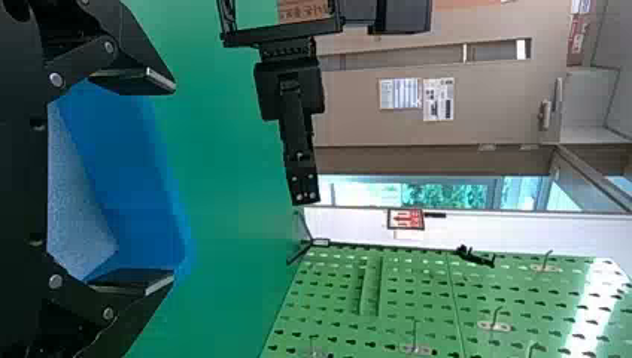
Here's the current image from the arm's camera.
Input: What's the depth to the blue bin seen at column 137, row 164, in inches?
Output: 13.3
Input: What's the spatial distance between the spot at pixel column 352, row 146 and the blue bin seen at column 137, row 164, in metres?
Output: 2.448
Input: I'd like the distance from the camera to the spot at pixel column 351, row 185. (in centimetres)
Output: 318.3
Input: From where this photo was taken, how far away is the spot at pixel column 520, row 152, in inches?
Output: 92.4
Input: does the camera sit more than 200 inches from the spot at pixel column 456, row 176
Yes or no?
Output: No
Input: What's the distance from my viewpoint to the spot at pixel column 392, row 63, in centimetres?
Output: 245.4
